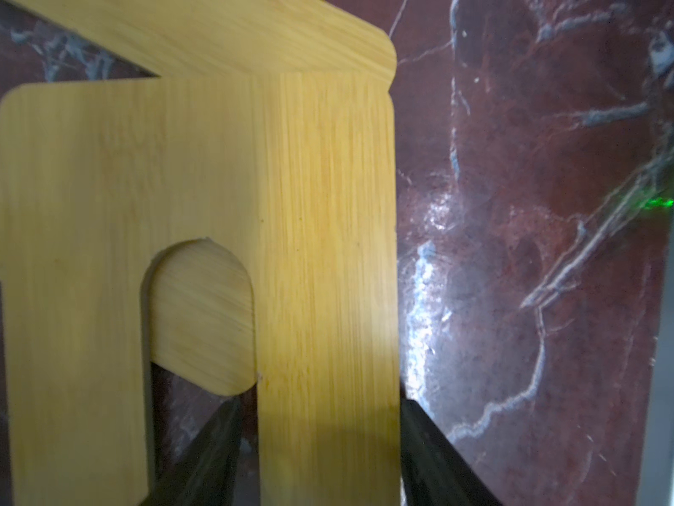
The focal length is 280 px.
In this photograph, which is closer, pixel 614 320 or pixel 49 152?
pixel 49 152

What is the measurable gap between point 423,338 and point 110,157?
0.383 feet

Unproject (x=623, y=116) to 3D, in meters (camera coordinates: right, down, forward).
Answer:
(0.098, -0.044, 0.105)

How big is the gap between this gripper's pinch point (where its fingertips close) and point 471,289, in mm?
65

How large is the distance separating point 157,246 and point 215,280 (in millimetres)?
20

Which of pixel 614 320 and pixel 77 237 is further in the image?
pixel 614 320

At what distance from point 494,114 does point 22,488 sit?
0.192 metres

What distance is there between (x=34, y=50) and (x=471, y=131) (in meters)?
0.154

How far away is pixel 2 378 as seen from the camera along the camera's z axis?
9.0cm

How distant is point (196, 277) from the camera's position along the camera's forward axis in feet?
0.303

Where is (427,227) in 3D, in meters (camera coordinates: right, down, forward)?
(0.031, -0.008, 0.100)

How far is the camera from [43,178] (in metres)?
0.083

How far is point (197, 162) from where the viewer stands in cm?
8.6

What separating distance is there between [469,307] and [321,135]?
7.3cm

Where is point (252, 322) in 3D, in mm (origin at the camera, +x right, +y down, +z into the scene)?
(-29, 22, 93)

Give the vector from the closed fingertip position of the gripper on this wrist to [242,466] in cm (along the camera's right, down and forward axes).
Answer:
(-2.6, 1.9, 0.1)

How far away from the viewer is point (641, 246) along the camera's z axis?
105 millimetres

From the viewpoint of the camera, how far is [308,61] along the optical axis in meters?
0.094

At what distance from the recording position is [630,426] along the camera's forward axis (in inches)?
4.15

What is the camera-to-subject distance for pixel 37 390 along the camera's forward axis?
0.083m

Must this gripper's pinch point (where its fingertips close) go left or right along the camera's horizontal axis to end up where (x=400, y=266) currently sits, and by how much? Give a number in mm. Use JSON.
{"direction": "right", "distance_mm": 28}

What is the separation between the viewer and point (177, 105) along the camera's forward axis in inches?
3.36

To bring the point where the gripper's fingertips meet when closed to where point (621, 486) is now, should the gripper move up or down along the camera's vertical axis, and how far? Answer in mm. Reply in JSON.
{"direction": "down", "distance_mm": 25}

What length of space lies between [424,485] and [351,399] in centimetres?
2.7
